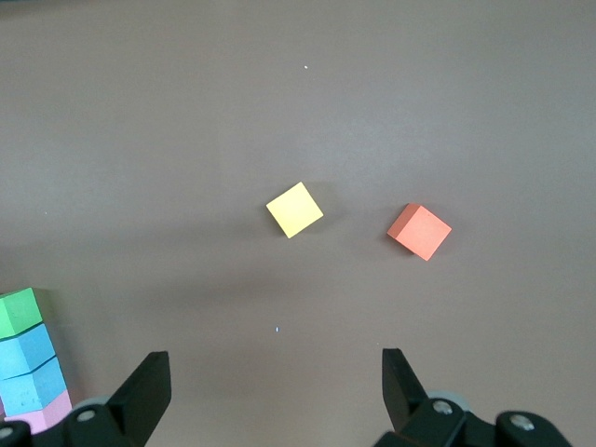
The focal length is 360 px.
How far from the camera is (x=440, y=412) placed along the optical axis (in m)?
0.101

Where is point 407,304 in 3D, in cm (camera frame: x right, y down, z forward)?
(18.0, 13.3, 60.6)

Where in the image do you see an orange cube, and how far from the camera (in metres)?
(418,232), 0.538 metres

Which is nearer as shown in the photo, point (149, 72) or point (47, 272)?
point (149, 72)

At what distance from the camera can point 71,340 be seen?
617mm

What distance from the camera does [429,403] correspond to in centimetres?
10.7

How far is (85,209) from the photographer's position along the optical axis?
1.935 ft

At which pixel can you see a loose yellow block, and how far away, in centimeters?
[294, 209], 52.9 centimeters

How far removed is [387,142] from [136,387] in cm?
52.9

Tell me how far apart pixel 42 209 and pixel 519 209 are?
78.4cm

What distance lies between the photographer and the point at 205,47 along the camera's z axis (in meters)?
0.559

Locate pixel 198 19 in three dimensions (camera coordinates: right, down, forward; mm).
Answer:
(-157, -319, 554)

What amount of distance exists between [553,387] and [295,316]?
0.467m

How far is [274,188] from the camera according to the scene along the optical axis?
58.4cm

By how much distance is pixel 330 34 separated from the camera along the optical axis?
0.555m

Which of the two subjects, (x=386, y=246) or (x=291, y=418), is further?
(x=291, y=418)

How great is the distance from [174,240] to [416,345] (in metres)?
0.446

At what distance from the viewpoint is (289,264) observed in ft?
1.964
